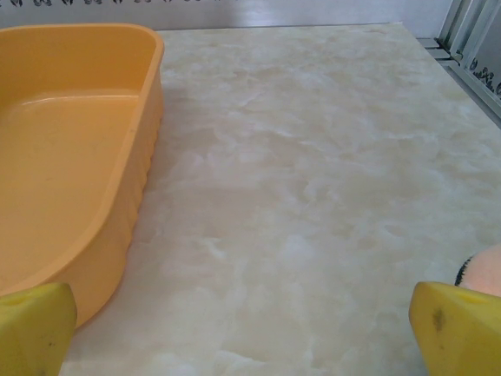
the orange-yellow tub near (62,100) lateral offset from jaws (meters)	0.16 to the left
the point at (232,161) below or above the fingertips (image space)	above
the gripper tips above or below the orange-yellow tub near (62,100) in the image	below
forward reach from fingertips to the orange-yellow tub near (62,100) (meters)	0.24
